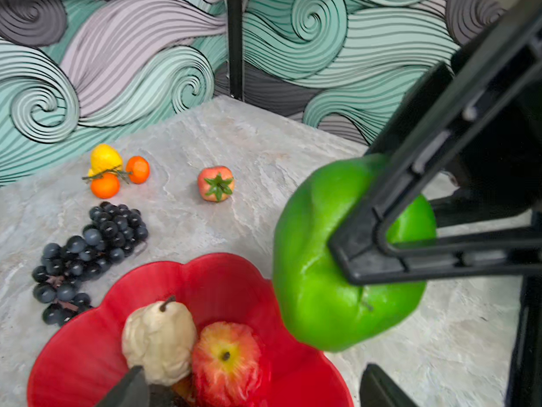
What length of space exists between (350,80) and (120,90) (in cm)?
50.2

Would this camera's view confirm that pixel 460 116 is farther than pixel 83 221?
No

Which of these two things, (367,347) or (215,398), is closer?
(215,398)

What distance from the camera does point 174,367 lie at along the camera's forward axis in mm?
235

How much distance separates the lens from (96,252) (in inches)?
13.52

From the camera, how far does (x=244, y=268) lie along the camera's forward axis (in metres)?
0.318

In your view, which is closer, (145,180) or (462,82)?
(462,82)

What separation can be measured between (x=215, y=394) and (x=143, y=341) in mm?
70

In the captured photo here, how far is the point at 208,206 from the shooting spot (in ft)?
1.534

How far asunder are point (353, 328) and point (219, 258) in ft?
0.809

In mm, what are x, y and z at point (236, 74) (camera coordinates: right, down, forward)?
(-100, -341, 826)

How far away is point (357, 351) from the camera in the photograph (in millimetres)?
310

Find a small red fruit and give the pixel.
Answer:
(215, 183)

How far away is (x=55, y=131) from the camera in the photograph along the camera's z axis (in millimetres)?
540

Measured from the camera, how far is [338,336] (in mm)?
92

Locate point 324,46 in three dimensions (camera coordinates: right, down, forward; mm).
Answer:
(117, -326, 665)

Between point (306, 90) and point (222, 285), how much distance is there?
0.559 metres

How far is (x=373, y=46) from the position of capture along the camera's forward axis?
0.609 meters
